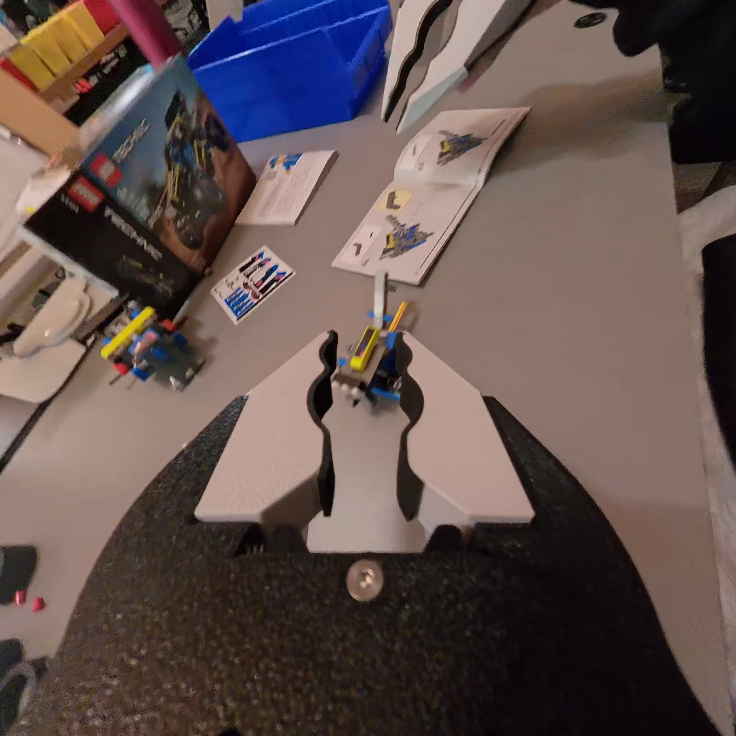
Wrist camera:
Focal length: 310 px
point 188,5 depth (mm) = 3904
lens-to-point 643,493 distance (mm) = 168
deeper of point 197,50 and point 485,709 = point 197,50
d(point 478,158, point 643,493) (mm) = 325
z offset point 478,158 from point 610,329 (mm) = 109
point 41,183 camera distance (mm) = 270
